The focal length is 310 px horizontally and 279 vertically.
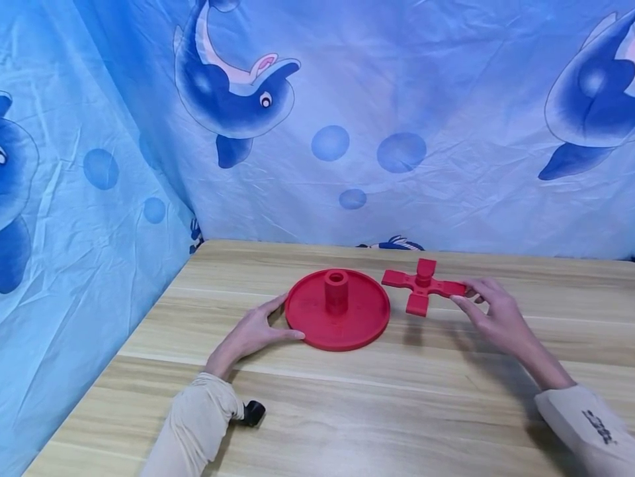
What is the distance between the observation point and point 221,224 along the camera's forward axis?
77.3cm

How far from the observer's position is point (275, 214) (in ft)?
2.388

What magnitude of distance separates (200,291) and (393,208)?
45.3cm

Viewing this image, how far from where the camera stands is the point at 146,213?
61.7 centimetres

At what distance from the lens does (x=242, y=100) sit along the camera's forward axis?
0.551m

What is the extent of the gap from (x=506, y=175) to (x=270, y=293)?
528mm

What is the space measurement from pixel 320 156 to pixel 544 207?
1.486 feet

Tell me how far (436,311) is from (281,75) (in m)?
0.539

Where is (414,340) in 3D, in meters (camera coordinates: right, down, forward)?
(0.168, 0.196, 0.530)

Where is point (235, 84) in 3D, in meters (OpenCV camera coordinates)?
(-0.142, -0.296, 0.533)

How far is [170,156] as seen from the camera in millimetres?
679

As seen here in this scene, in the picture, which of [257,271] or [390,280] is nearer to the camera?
[390,280]

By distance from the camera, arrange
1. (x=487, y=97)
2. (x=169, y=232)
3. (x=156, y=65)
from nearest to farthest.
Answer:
(x=487, y=97) < (x=156, y=65) < (x=169, y=232)

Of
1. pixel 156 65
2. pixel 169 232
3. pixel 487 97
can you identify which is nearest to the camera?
pixel 487 97

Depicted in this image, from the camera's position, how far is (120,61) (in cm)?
56.7

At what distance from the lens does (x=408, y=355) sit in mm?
509

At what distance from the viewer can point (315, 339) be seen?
21.46 inches

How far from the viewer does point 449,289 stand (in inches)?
19.20

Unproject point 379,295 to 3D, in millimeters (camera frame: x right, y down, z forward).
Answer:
(121, 124, 602)

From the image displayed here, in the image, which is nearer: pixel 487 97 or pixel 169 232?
pixel 487 97

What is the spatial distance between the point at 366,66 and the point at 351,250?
0.420m

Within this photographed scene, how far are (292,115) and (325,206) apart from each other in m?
0.217

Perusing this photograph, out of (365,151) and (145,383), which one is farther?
(365,151)
